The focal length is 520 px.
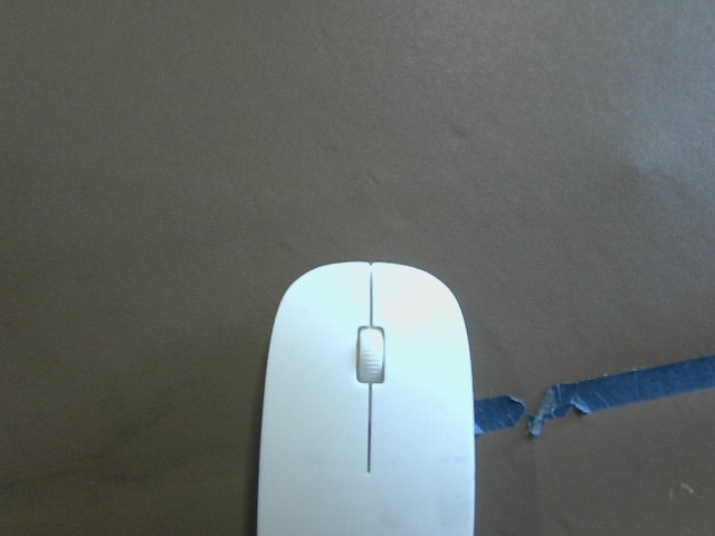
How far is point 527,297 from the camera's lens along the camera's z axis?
165 millimetres

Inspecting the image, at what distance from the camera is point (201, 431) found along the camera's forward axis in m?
0.158

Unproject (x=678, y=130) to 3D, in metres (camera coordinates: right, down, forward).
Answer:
(0.107, -0.047, 0.172)

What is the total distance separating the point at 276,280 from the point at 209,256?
2.2cm

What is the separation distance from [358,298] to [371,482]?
0.048 m

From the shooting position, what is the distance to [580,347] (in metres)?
0.164

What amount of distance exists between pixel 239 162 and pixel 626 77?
131mm

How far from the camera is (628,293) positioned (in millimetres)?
166

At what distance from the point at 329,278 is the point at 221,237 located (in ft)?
0.131

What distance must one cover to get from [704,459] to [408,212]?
0.121 m

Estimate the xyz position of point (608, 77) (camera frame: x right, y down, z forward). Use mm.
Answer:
(84, -65, 173)

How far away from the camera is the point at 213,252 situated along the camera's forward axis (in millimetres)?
163

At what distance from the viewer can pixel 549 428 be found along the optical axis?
6.32 inches

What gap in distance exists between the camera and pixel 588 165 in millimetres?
170

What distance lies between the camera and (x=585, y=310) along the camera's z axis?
0.542 ft

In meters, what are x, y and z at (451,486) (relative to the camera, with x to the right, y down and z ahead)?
(0.024, 0.056, 0.134)

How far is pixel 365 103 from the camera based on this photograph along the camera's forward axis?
6.68 inches

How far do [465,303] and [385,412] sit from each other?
0.155ft
